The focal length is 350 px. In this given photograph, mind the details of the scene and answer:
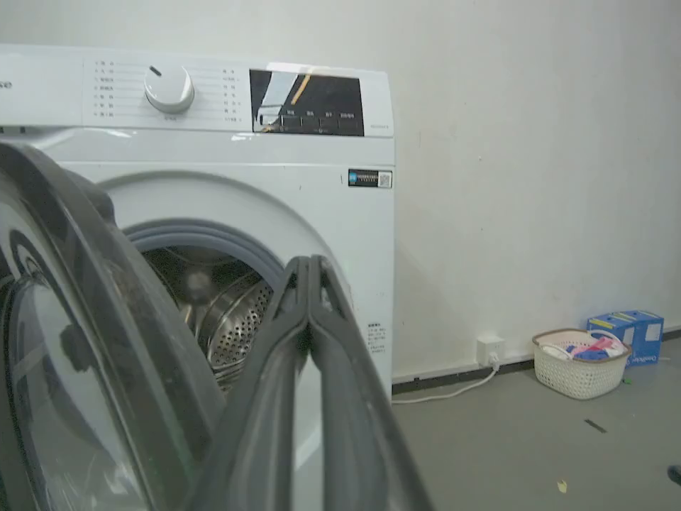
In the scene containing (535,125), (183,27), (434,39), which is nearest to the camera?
(183,27)

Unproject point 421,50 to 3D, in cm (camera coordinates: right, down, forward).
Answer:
(24.4, -62.7, 105.2)

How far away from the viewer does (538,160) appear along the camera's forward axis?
4.121 feet

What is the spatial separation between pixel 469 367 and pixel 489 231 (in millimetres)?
496

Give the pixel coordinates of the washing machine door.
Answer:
(43, 320)

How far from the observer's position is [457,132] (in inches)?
44.64

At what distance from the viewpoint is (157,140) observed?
39.5 centimetres

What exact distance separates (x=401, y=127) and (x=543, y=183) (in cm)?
59.9

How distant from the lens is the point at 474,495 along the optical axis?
820 mm

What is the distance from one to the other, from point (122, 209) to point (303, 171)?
0.749ft

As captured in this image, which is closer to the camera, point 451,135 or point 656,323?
point 451,135

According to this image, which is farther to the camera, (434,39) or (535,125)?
(535,125)

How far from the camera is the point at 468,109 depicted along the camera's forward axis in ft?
3.72

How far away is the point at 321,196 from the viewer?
466mm

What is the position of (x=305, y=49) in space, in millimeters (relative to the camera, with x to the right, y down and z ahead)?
(-101, -583, 953)

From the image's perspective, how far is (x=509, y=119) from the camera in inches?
46.89

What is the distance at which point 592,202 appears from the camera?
1.37 metres

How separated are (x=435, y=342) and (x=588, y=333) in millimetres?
632
